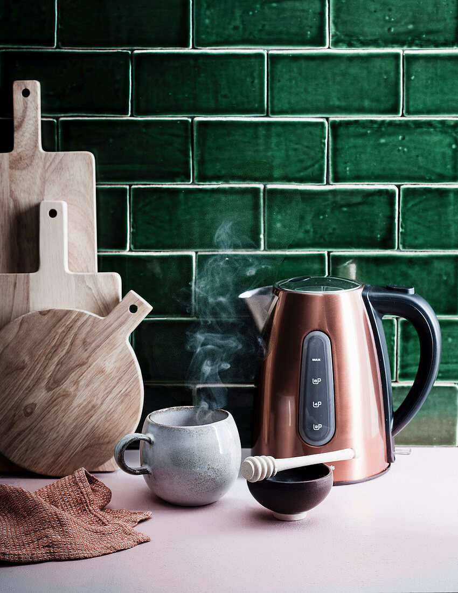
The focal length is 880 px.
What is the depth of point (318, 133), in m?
1.10
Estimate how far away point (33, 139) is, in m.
1.07
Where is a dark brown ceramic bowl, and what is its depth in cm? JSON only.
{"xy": [293, 490], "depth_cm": 87.3}
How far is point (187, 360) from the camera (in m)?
1.12
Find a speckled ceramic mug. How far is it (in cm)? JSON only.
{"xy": [186, 454], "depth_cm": 90.5}
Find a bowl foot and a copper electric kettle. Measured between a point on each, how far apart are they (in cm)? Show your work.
Bowl foot: at (290, 516), depth ≈ 90.0 cm
Copper electric kettle: at (336, 371), depth ≈ 96.8 cm
Gap in the image plane ≈ 15.4 cm
Depth gap = 96.8 - 90.0 = 6.8 cm
Straight-line distance = √(gap in the image plane² + depth gap²) = √(15.4² + 6.8²) = 16.8 cm
